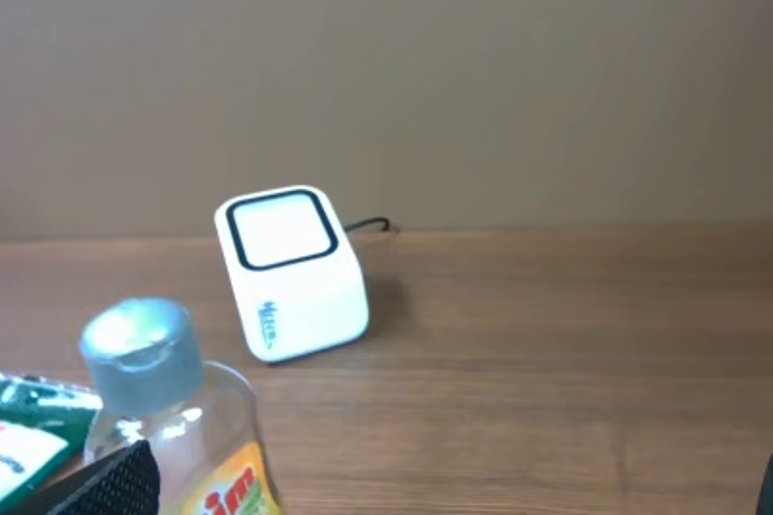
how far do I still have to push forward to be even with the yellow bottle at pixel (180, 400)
about 8.2 centimetres
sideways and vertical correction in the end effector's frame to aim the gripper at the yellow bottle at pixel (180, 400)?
8.6 centimetres left, 4.9 centimetres down
